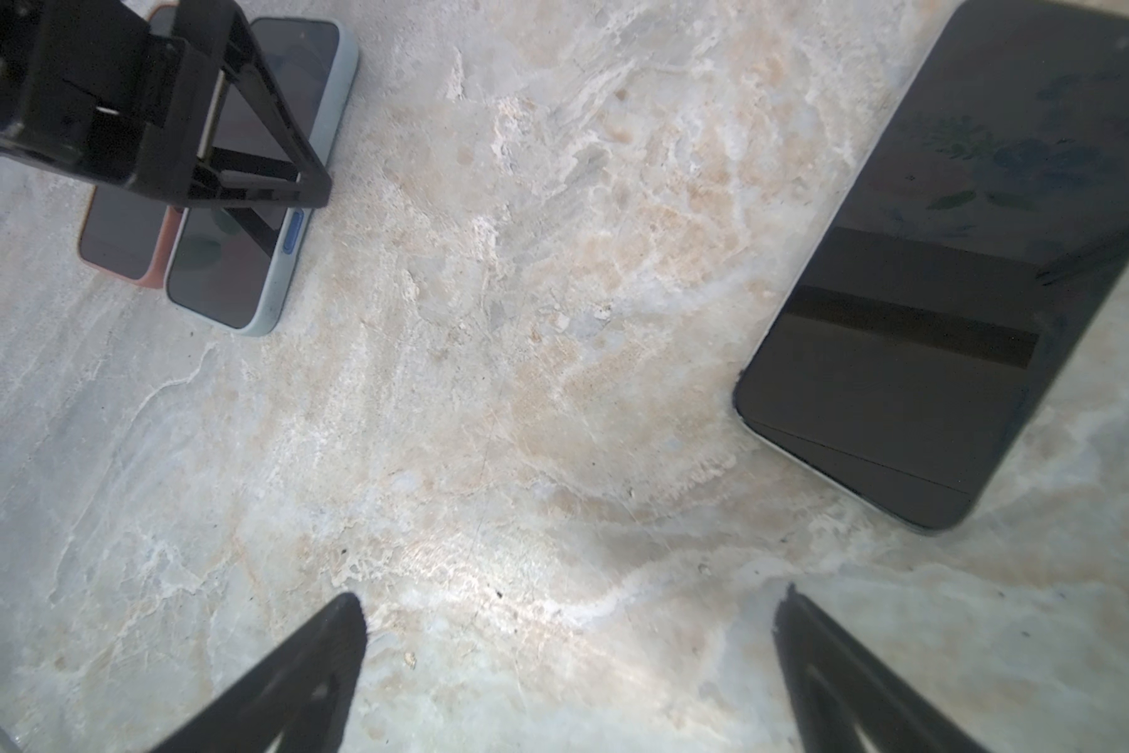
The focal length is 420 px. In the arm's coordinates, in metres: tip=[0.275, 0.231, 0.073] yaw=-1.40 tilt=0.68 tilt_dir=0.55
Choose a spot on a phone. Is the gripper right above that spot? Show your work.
Phone: at (1035, 152)
Spot straight below the gripper: (613, 555)
Error right in the picture ≈ 0.127 m
Error up in the picture ≈ 0.114 m
Picture right, in the arm's axes = (cos(yaw), sin(yaw)) = (cos(-1.40), sin(-1.40)) = (0.170, -0.985)
Picture up, in the arm's axes = (-sin(yaw), cos(yaw)) = (0.985, 0.170)
Move = error right × picture right + error up × picture up = 0.127 × (0.170, -0.985) + 0.114 × (0.985, 0.170) = (0.134, -0.106) m
Target = tip + move = (0.275, 0.231) + (0.134, -0.106) = (0.409, 0.125) m
Distance to move = √(0.134² + (-0.106)²) = 0.171 m
Lined up (within 0.02 m)? 0.171 ≥ 0.02, so no
